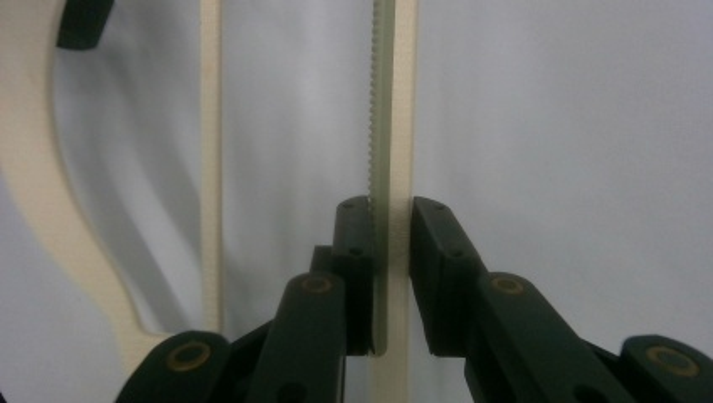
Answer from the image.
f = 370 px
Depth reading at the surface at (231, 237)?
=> 14.4 cm
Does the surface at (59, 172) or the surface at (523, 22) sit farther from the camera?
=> The surface at (523, 22)
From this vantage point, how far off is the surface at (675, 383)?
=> 4.9 cm
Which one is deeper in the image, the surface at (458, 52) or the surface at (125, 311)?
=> The surface at (458, 52)
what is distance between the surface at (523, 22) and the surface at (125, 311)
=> 15.7 cm
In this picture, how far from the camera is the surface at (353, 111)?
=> 13.7 cm
